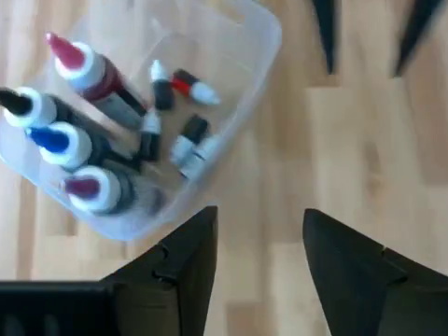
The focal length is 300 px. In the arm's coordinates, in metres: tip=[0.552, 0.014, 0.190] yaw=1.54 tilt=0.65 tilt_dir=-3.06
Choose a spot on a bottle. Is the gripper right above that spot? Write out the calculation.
Bottle: pixel (91, 74)
Going straight down, the gripper lands at: (267, 247)
Offset right in the picture: about -0.113 m
Offset up in the picture: about 0.107 m
Picture right, in the arm's axes = (cos(yaw), sin(yaw)) = (cos(1.54), sin(1.54)) = (0.031, 1.000)
Picture up, in the arm's axes = (-sin(yaw), cos(yaw)) = (-1.000, 0.031)
Move = offset right * picture right + offset up * picture up = -0.113 * (0.031, 1.000) + 0.107 * (-1.000, 0.031) = (-0.111, -0.110) m
Target = tip + move = (0.552, 0.014) + (-0.111, -0.110) = (0.441, -0.096) m
Length of the move = sqrt((-0.111)^2 + (-0.110)^2) = 0.156 m
Lined up (within 0.02 m)? 0.156 >= 0.02, so no
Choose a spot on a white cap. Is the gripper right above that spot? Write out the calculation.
White cap: pixel (70, 159)
Going straight down, the gripper lands at: (267, 247)
Offset right in the picture: about -0.121 m
Offset up in the picture: about 0.048 m
Picture right, in the arm's axes = (cos(yaw), sin(yaw)) = (cos(1.54), sin(1.54)) = (0.031, 1.000)
Picture up, in the arm's axes = (-sin(yaw), cos(yaw)) = (-1.000, 0.031)
Move = offset right * picture right + offset up * picture up = -0.121 * (0.031, 1.000) + 0.048 * (-1.000, 0.031) = (-0.052, -0.120) m
Target = tip + move = (0.552, 0.014) + (-0.052, -0.120) = (0.500, -0.106) m
Length of the move = sqrt((-0.052)^2 + (-0.120)^2) = 0.131 m
Lined up (within 0.02 m)? 0.131 >= 0.02, so no
